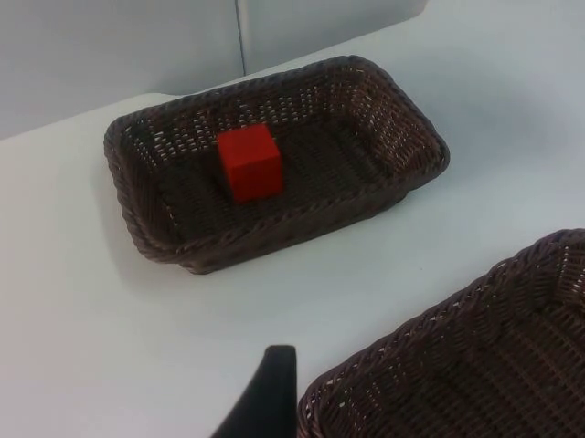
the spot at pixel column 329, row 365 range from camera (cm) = 45.7
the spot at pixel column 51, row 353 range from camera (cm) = 47.0
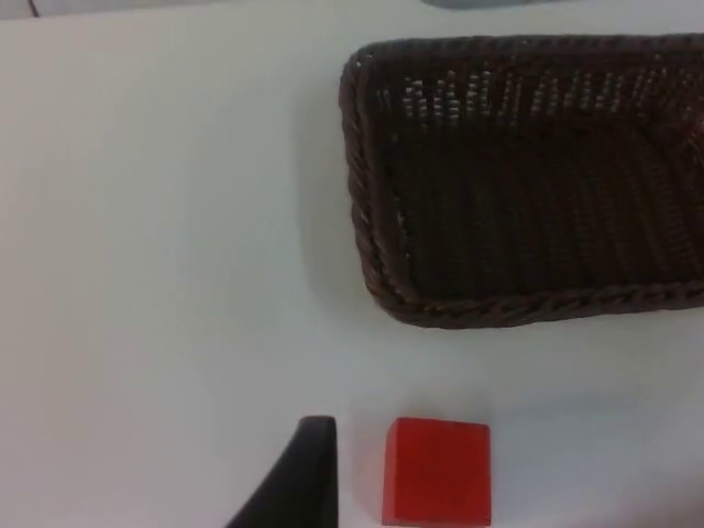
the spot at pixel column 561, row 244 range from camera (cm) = 43.4
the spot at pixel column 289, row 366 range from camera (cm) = 40.0
